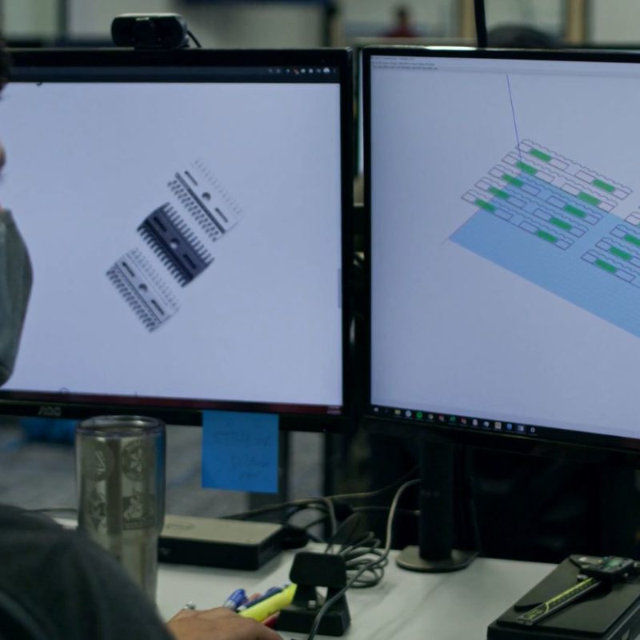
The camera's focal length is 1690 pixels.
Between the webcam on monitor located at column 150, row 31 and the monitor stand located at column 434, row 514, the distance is 0.58 m.
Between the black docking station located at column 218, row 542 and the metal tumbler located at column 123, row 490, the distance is 0.21 m.
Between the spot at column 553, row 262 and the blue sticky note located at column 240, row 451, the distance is 0.40 m.
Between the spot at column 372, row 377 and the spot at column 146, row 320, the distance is 0.25 m.
